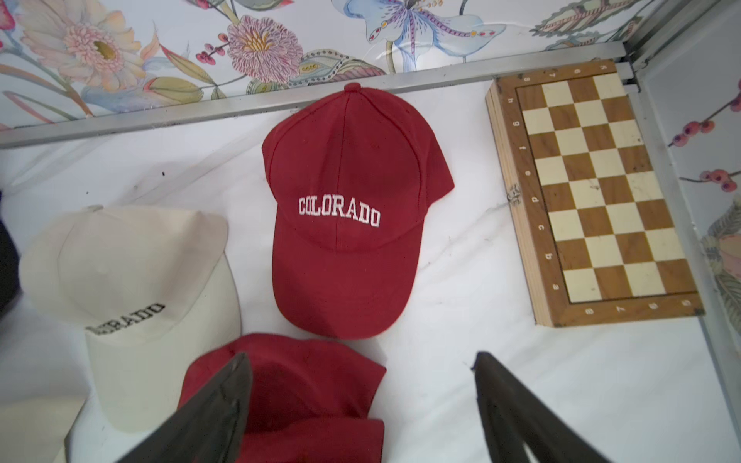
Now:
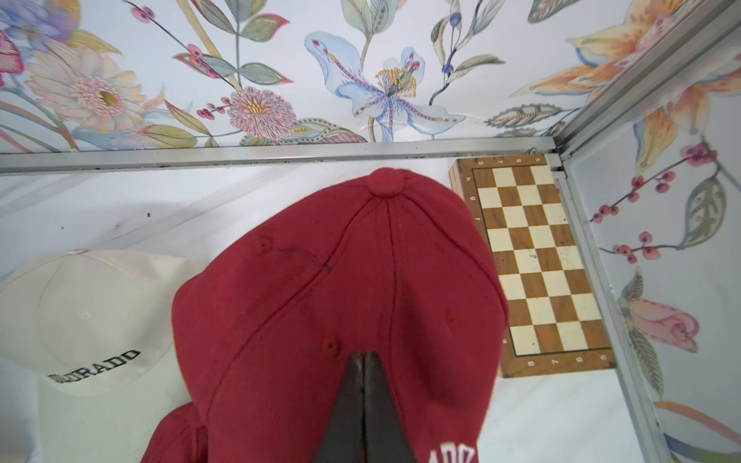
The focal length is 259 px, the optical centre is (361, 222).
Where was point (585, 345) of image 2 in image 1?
[661, 289]
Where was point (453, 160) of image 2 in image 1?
[490, 81]
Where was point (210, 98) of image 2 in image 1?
[207, 36]
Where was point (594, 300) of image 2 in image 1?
[676, 236]
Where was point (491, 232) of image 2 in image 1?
[540, 162]
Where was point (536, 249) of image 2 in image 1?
[599, 178]
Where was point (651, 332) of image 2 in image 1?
out of view
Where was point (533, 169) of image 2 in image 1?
[596, 80]
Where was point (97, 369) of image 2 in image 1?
[127, 322]
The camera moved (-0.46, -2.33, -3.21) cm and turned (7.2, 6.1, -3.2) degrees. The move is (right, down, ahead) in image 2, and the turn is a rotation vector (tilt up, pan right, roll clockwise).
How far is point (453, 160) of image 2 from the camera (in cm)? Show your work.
In image 1: (490, 81)
Lens distortion: small, but non-square pixels can throw off triangulation
Depth: about 37.6 cm
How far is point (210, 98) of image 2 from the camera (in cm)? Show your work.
In image 1: (207, 36)
Lens distortion: small, but non-square pixels can throw off triangulation
Depth: about 33.2 cm
